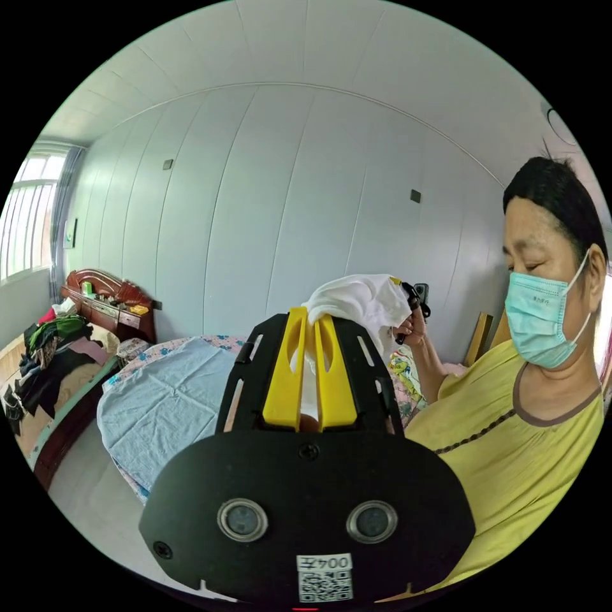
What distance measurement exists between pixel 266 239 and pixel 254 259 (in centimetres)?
22.8

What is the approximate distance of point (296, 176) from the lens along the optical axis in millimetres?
1433

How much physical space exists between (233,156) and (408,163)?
183.9 centimetres

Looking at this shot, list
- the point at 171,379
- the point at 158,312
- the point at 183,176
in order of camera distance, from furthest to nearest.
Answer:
the point at 158,312 → the point at 183,176 → the point at 171,379

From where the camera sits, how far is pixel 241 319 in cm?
185.3

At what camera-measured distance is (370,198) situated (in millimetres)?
1531

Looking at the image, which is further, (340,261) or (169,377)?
(340,261)

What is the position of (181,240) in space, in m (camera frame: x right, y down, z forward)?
(-1.339, -0.752, 1.531)

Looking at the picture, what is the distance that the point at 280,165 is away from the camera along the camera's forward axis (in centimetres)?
137.9

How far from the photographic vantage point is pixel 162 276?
5.362 ft

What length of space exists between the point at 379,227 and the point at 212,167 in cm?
182.7

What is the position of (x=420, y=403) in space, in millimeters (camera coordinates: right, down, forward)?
(1073, 876, 1385)

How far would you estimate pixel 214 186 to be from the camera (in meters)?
1.39

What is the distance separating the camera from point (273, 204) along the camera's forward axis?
4.955ft

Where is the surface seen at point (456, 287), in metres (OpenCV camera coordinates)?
(1.950, -0.317, 1.868)

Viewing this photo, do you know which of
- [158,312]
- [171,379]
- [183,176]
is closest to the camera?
[171,379]

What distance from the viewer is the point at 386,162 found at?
4.549 feet

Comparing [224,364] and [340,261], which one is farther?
[340,261]

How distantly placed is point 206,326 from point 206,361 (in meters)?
0.67

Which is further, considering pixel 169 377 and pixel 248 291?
pixel 248 291

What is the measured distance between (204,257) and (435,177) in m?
2.73

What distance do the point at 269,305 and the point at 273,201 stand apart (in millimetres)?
1032

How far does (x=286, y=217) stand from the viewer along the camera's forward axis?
1564 mm
